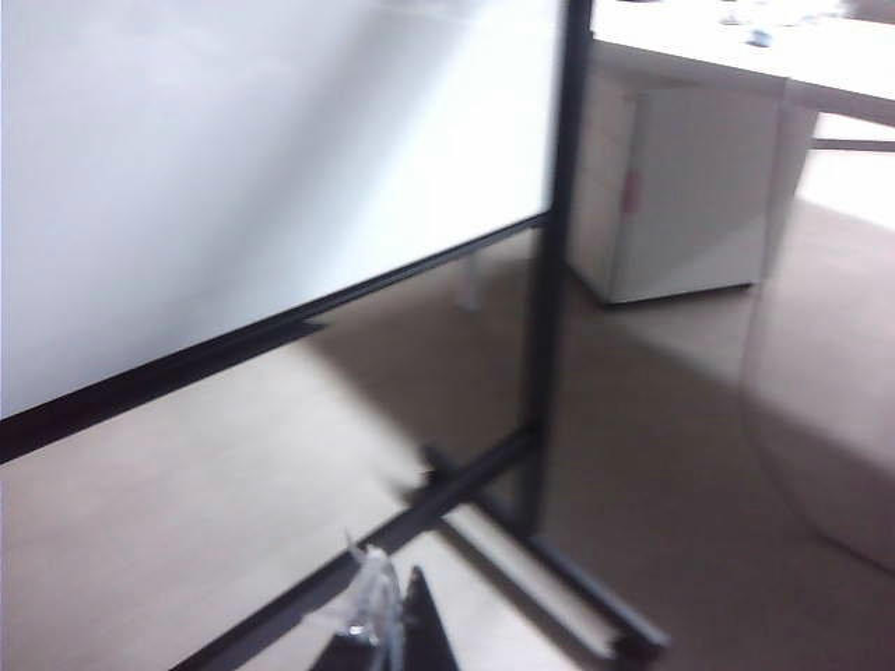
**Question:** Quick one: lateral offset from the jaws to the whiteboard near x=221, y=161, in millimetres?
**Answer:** About 157 mm left, I think.

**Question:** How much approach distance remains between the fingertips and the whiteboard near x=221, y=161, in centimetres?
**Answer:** Looks like 37 cm.

